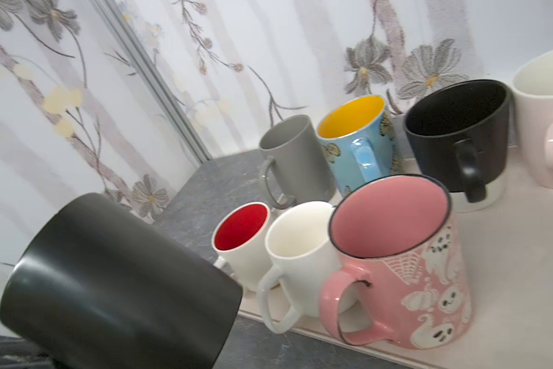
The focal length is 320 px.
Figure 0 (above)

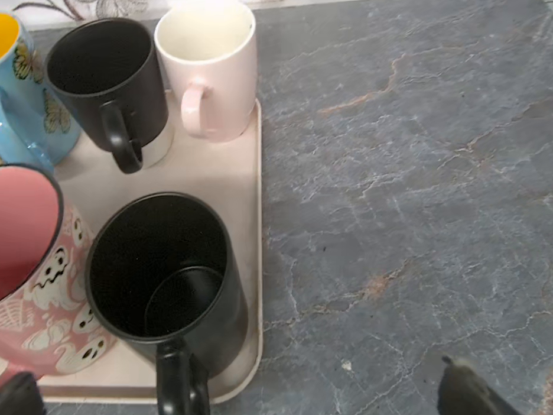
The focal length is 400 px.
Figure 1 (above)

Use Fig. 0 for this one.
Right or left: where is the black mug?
right

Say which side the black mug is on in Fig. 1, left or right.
left

